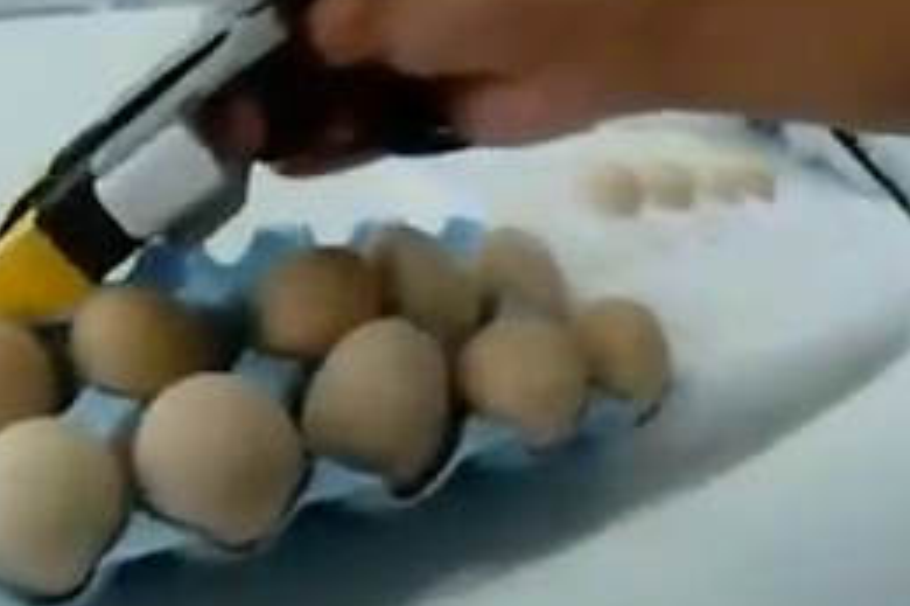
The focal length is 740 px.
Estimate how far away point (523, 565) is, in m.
0.210
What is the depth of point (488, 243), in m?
0.281
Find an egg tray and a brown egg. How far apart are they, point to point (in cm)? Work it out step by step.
Egg tray: at (330, 474), depth ≈ 18.3 cm
Brown egg: at (376, 404), depth ≈ 19.4 cm
Offset in the image plane ≈ 2.0 cm
Depth offset = 19.4 − 18.3 = 1.1 cm
Straight-line distance = √(offset in the image plane² + depth offset²) = √(2.0² + 1.1²) = 2.3 cm
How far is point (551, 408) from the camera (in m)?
0.209
